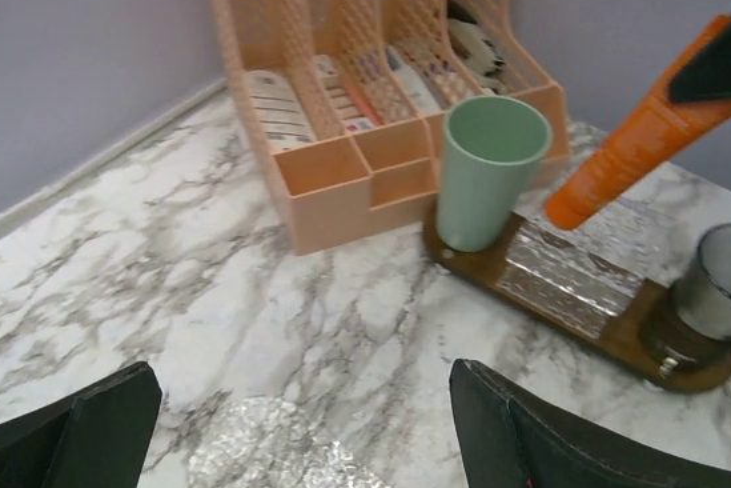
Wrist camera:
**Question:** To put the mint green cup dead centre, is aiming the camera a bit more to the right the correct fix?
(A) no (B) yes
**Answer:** (B)

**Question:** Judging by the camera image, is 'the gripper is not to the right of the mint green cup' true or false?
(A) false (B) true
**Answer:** (B)

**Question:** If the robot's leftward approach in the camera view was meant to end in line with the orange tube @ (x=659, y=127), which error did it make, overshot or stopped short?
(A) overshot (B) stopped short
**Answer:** (A)

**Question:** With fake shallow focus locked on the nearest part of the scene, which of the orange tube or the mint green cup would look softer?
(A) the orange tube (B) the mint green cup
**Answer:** (B)

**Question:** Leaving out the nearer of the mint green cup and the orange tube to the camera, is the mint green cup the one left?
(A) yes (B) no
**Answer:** (A)

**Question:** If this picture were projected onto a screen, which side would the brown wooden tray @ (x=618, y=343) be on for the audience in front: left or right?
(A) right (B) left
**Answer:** (A)

